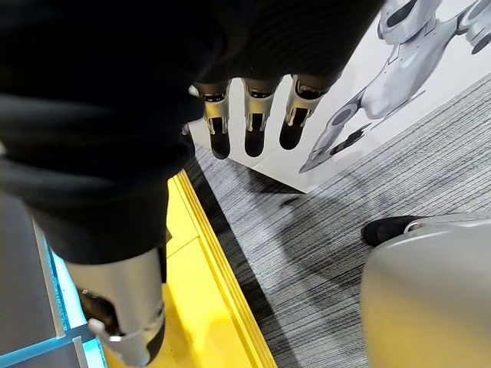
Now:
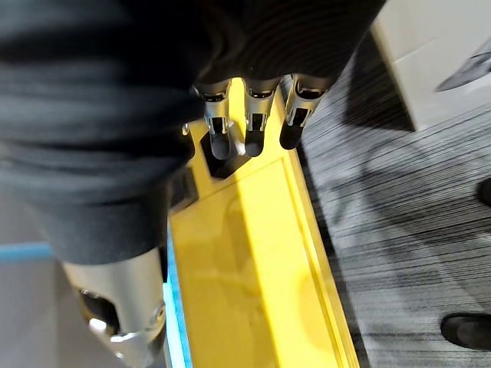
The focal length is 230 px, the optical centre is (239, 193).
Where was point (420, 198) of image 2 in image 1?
[324, 247]
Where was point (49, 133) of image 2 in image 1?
on the gripper
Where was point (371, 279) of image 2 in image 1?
[308, 331]
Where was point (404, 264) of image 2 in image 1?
[329, 310]
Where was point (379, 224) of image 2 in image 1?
[300, 275]
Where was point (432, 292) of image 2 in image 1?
[357, 332]
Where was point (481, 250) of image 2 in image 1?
hidden
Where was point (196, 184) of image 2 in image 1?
hidden
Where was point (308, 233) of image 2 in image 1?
[235, 309]
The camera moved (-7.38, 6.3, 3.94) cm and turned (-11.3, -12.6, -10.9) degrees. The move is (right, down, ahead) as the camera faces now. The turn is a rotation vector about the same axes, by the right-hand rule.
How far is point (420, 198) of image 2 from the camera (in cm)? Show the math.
In image 1: (324, 247)
Lens distortion: small
Corrected for the turn = (324, 247) rotated by (11.3, 12.6, 10.9) degrees = (374, 225)
Parallax in x = 374 − 420 = -46 px
Pixels from centre = 374 − 239 = 135 px
Depth = (focal length × move right − pixels from centre × move ahead) / parallax = (230 × (-7.38) − 135 × 3.94) / (-46) = (-1697.4 − 531.9) / (-46) = -2229.3 / (-46) = 48.5 cm
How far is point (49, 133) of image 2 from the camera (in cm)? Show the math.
In image 1: it moves with the camera, so can't triangulate
Depth ≈ 4.2 cm
